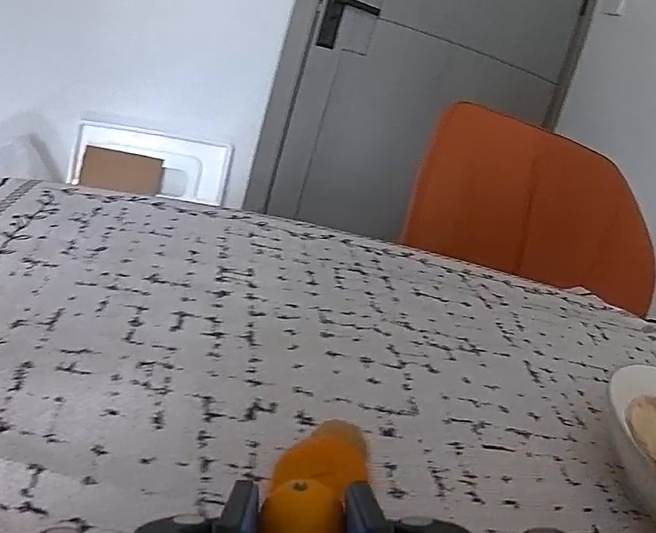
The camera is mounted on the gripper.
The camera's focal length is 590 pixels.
### From pixel x=646, y=70, how far is the pale tablecloth seen at x=90, y=335?
[A] 1.57 metres [B] 0.72 metres
[A] 1.57 metres

### Hey, which is nearer the camera, the small orange seen at x=300, y=527 or the pale tablecloth seen at x=90, y=335?
[A] the small orange [B] the pale tablecloth
[A] the small orange

### In this picture, how far from the camera is pixel x=288, y=93?
[A] 1.65 metres [B] 0.89 metres
[A] 1.65 metres

### How far off is pixel x=357, y=214 from whoever took this picture?
[A] 1.82 metres [B] 3.72 metres
[A] 1.82 metres

### Camera distance of pixel x=74, y=52?
[A] 0.76 metres [B] 1.52 metres
[B] 1.52 metres

### For this image, determine the depth of pixel x=242, y=22.
[A] 0.17 metres [B] 0.35 metres [C] 0.74 metres [D] 1.56 metres
[D] 1.56 metres

### Is pixel x=591, y=21 in front of pixel x=524, y=470, as seen from the camera?
[A] Yes [B] No
[B] No

